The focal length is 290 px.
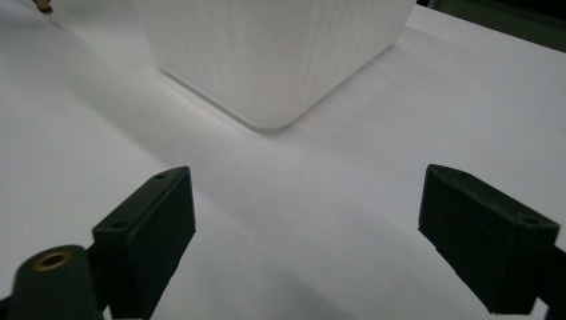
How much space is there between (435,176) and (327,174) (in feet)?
0.300

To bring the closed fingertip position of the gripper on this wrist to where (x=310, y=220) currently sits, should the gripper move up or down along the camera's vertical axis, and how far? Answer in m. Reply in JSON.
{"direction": "down", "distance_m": 0.026}

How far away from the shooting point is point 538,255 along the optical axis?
0.210 ft

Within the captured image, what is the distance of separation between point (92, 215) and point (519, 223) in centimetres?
16.7

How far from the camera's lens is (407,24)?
0.351 m

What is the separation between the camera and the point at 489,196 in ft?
0.246

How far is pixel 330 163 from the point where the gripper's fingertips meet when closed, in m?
0.076

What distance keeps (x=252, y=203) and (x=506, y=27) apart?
181.3cm

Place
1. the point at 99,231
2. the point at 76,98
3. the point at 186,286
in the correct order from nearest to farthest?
the point at 99,231 → the point at 186,286 → the point at 76,98

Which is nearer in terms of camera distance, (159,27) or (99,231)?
(99,231)

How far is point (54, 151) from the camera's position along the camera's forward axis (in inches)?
6.53

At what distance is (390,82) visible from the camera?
25.8cm

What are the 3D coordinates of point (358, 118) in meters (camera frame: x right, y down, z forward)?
(0.057, -0.032, 0.219)

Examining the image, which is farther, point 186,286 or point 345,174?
point 345,174

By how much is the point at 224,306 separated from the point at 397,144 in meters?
0.152

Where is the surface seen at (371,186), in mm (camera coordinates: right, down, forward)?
(54, 16, 177)

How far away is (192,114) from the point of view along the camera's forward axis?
200mm

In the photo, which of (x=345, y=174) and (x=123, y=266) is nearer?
(x=123, y=266)

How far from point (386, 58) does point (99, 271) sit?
0.967 feet

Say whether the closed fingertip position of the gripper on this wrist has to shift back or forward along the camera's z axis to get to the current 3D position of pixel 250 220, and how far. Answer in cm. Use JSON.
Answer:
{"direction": "forward", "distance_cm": 3.9}

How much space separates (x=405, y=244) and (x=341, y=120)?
99mm

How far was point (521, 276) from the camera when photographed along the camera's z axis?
0.066 meters

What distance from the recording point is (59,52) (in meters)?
0.229

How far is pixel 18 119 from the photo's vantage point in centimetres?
17.9

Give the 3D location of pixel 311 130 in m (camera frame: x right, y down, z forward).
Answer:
(0.020, -0.021, 0.204)

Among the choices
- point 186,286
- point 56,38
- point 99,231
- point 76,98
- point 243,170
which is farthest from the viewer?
point 56,38

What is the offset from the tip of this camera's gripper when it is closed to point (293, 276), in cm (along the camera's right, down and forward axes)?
(-0.4, 4.8, 2.2)
